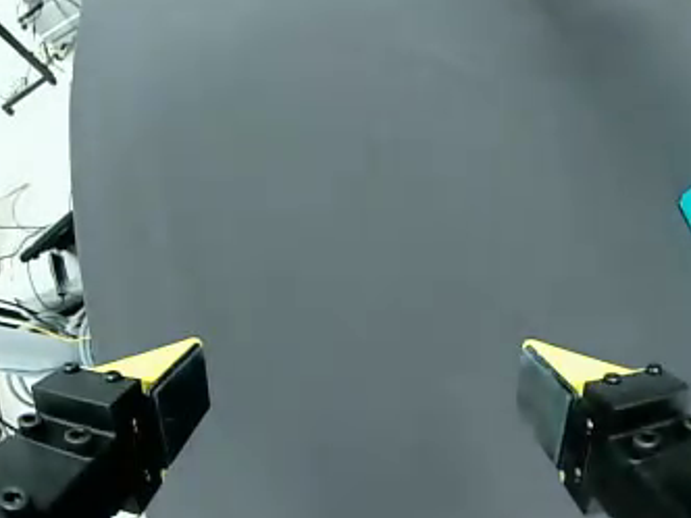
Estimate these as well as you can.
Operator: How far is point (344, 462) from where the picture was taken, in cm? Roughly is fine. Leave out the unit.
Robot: 39
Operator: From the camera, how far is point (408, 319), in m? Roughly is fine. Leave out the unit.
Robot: 0.41
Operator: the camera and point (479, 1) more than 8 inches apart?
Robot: Yes
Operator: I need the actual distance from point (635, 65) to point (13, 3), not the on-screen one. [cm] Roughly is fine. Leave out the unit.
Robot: 286
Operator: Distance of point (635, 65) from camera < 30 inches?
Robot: Yes
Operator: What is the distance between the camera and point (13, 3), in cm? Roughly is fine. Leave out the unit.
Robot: 164
